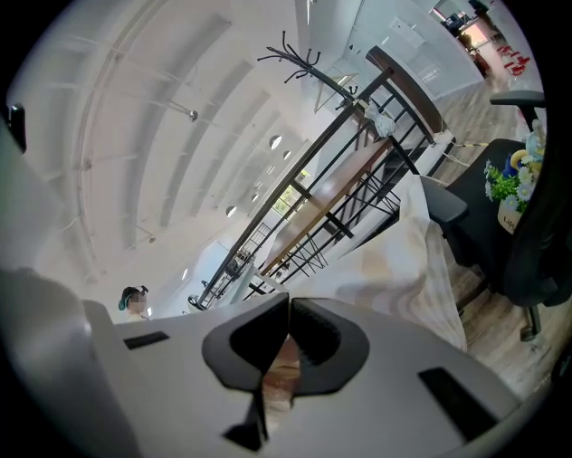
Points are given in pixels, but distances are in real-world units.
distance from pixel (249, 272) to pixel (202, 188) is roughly 3.47 m
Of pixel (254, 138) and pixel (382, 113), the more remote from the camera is pixel (254, 138).
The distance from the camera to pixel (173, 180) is 2.54 m.
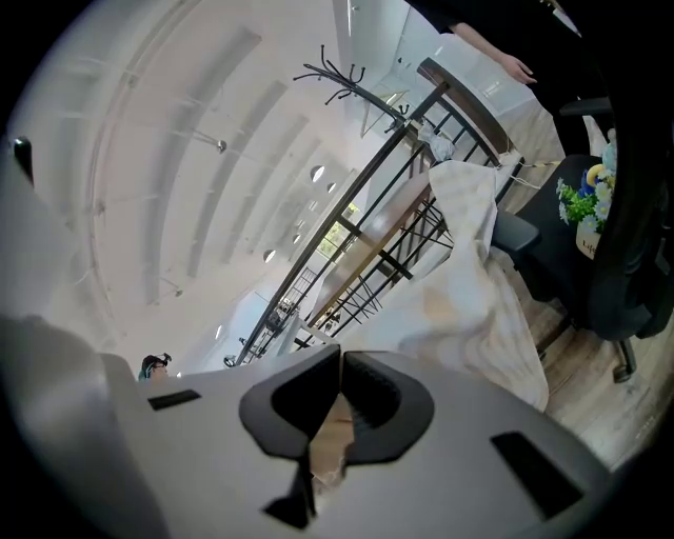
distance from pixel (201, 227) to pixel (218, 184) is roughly 0.96 m
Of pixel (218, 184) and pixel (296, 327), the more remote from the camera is pixel (218, 184).
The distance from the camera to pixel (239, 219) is 3.38 m.
